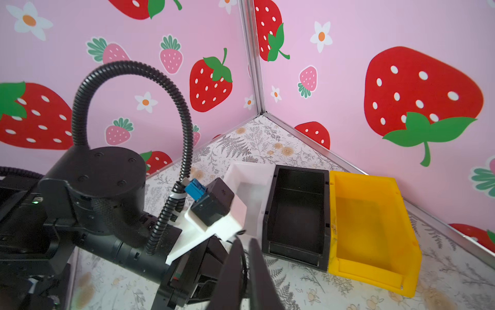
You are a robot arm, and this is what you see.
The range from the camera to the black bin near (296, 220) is 406 mm.
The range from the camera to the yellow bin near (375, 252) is 333 mm.
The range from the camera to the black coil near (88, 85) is 127 mm.
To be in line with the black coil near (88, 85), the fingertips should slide 113 mm left.
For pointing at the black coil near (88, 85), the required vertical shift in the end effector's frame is up.
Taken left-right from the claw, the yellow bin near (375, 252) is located 254 mm right.
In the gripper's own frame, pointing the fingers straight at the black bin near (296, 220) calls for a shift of 125 mm right and 231 mm down.
